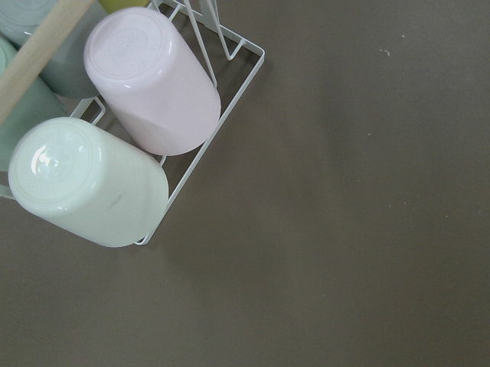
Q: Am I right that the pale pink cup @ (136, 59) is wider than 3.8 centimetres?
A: Yes
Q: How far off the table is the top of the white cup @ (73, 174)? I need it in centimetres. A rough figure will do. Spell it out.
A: Sixteen centimetres
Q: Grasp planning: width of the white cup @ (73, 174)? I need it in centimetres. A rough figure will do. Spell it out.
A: Six centimetres
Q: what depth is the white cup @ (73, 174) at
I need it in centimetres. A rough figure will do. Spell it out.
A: Eighteen centimetres
